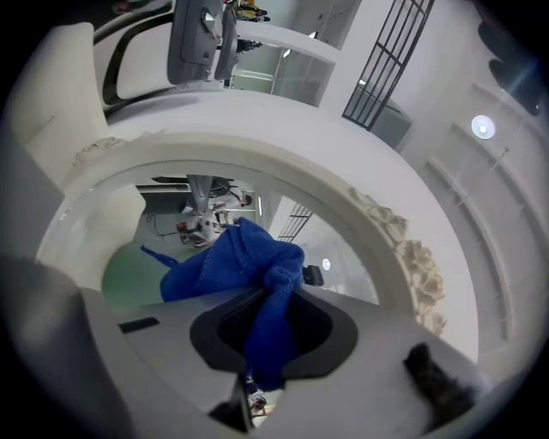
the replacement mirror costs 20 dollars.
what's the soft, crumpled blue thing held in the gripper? it's a blue cloth.
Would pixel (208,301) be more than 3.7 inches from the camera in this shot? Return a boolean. False
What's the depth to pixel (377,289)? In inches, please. 5.8
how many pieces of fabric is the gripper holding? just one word one
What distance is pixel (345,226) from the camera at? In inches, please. 7.5
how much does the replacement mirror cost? the replacement mirror costs 20 dollars.
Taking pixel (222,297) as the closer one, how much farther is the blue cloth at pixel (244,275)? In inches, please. 1.1
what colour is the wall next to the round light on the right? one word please white
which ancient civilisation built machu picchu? the inca
